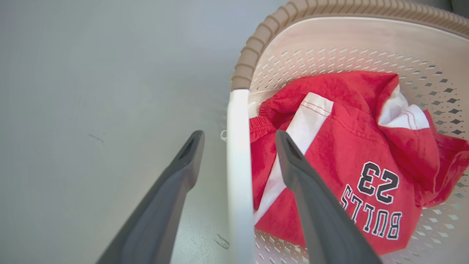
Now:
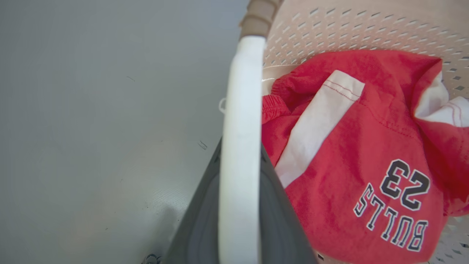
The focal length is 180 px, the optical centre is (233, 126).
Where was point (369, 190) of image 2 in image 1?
[348, 190]
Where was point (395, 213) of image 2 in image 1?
[373, 208]
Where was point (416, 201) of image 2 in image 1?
[389, 196]
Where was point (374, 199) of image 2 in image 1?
[353, 198]
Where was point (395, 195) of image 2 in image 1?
[371, 192]
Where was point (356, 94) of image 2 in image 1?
[327, 111]
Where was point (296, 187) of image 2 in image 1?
[287, 193]
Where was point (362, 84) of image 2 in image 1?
[332, 102]
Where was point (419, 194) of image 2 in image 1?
[391, 189]
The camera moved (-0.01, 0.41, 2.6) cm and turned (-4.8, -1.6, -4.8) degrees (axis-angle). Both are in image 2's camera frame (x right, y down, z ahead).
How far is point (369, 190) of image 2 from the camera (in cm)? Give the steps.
Same point in image 1: (348, 190)
Lens distortion: too large to triangulate
Estimated depth ≈ 12.5 cm
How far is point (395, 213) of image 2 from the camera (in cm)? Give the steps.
Same point in image 1: (373, 208)
Lens distortion: too large to triangulate
Estimated depth ≈ 12.0 cm
